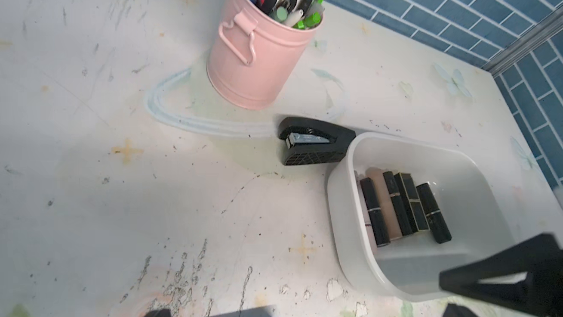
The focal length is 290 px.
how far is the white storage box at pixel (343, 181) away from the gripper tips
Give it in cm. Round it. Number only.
20
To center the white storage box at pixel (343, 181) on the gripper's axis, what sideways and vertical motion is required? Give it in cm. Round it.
right by 4 and down by 7
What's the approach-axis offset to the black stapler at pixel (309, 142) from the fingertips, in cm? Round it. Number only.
24
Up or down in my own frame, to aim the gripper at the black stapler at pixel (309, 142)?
down
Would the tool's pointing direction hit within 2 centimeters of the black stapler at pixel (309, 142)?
no
